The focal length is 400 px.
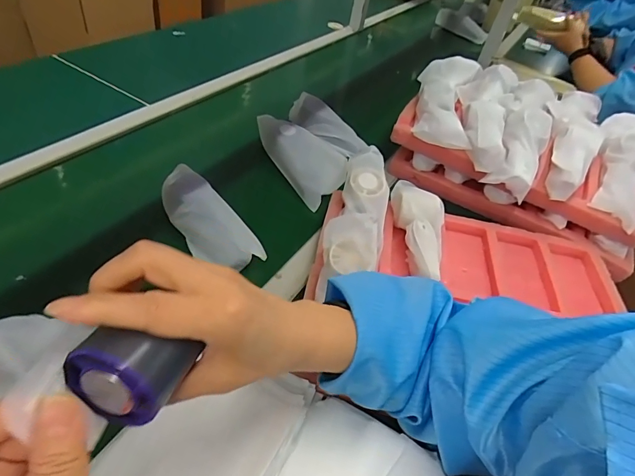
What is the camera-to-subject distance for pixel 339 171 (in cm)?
64.4

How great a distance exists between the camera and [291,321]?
271 mm

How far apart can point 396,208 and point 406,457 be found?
343 millimetres

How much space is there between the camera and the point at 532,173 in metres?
0.60

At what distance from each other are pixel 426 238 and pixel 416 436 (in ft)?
0.86

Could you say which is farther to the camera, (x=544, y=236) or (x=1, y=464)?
(x=544, y=236)

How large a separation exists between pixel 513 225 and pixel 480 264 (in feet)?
0.41

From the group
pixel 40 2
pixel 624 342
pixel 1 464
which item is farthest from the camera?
pixel 40 2

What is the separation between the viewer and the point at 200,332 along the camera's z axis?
0.22 meters

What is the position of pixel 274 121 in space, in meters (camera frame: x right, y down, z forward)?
(-0.076, -0.203, 0.695)

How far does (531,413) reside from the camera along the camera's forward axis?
0.27 metres

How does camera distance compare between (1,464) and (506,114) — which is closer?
(1,464)

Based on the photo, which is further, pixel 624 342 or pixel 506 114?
pixel 506 114

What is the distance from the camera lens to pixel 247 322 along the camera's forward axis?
22.8 cm

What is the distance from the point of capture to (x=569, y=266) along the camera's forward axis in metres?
0.61

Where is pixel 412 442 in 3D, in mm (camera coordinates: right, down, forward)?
(88, 189, 369)

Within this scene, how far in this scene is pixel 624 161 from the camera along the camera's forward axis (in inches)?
24.45

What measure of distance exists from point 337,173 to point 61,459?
538 mm

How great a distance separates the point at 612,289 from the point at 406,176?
359mm

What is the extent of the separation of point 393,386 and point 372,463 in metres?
0.08

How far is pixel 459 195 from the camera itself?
0.69 meters

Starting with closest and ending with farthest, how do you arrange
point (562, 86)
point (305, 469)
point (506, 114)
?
point (305, 469)
point (506, 114)
point (562, 86)

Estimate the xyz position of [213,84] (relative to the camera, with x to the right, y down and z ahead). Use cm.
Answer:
(-21.3, -31.4, 81.3)
